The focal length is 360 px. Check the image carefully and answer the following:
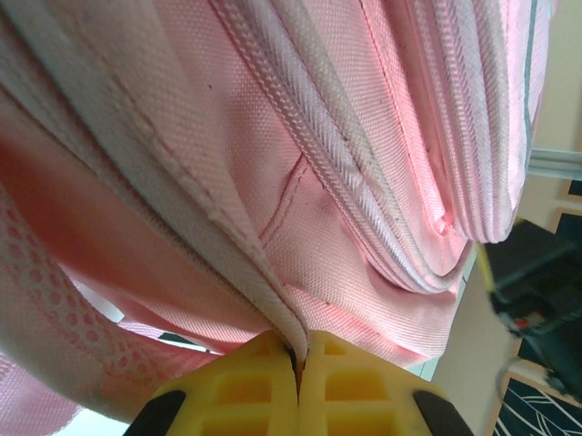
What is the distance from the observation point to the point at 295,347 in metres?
0.078

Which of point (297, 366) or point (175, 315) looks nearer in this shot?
point (297, 366)

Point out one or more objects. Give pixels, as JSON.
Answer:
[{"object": "student bag", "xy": [300, 173]}]

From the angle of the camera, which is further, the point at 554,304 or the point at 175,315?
the point at 554,304

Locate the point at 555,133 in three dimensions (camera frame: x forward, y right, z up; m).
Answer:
(0.699, 0.522, 0.169)

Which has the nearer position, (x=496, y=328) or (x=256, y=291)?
(x=256, y=291)

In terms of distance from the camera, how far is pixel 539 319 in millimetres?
252

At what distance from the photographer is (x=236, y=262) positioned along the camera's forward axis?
72mm

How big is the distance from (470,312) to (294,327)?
774 mm

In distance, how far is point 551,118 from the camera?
665 mm

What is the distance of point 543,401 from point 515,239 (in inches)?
21.88

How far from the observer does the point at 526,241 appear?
0.876 ft

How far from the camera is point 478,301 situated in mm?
738

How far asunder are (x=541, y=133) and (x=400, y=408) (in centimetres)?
83.7

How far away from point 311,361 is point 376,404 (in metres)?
0.018

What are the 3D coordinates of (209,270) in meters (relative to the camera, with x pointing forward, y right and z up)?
(0.073, -0.016, -0.010)

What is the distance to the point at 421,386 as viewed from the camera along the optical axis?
0.065 metres

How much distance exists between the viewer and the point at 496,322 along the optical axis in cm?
71.0
